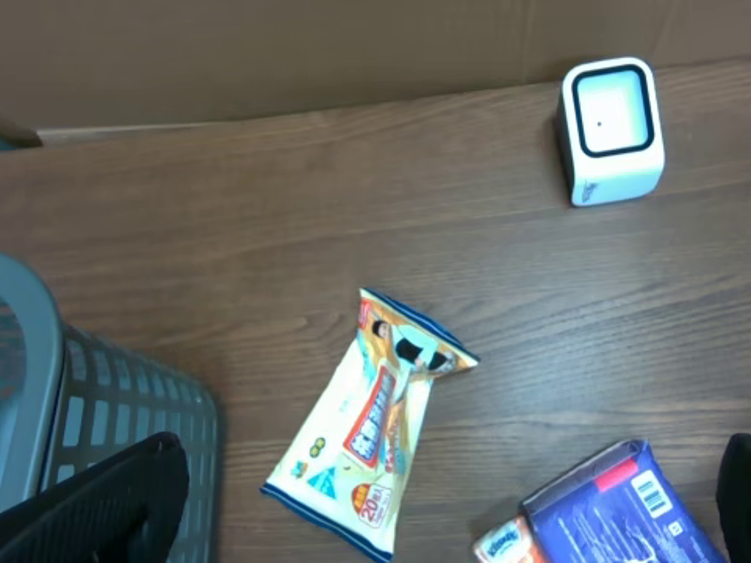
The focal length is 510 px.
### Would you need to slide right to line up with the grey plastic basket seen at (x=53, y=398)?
no

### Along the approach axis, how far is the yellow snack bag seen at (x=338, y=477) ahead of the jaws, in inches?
Looks like 10.5 in.

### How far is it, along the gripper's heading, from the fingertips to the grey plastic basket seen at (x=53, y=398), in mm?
Around 127 mm to go.

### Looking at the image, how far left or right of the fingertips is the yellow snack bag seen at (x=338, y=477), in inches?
3.7 in left, approximately.

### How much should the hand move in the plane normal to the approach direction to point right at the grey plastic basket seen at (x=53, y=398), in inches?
It's 7.6 in left and 3.5 in down in the gripper's frame.

